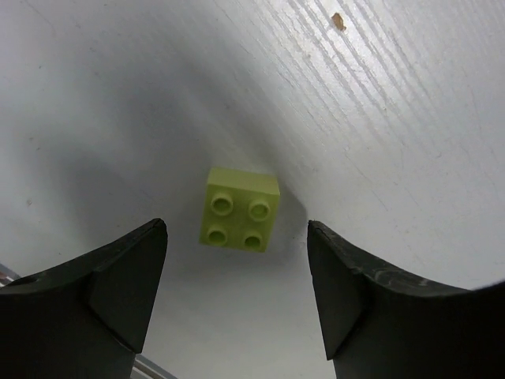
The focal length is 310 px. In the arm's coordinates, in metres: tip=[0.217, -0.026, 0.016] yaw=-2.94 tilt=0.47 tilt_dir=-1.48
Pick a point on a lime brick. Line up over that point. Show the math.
Lime brick: at (241, 197)
Where the gripper would land: (235, 227)
Gap right in the picture ≈ 0.003 m
Gap up in the picture ≈ 0.021 m
Picture right, in the arm's axes = (cos(yaw), sin(yaw)) = (cos(-2.94), sin(-2.94)) = (-0.980, -0.200)
Picture up, in the arm's axes = (-sin(yaw), cos(yaw)) = (0.200, -0.980)
Move = gap right · picture right + gap up · picture up = 0.003 · (-0.980, -0.200) + 0.021 · (0.200, -0.980) = (0.001, -0.021) m
Goal = tip + move = (0.217, -0.026) + (0.001, -0.021) = (0.218, -0.047) m
Distance to move = √(0.001² + (-0.021)²) = 0.021 m
Lined up before the move (within 0.02 m)? 0.021 ≥ 0.02, so no
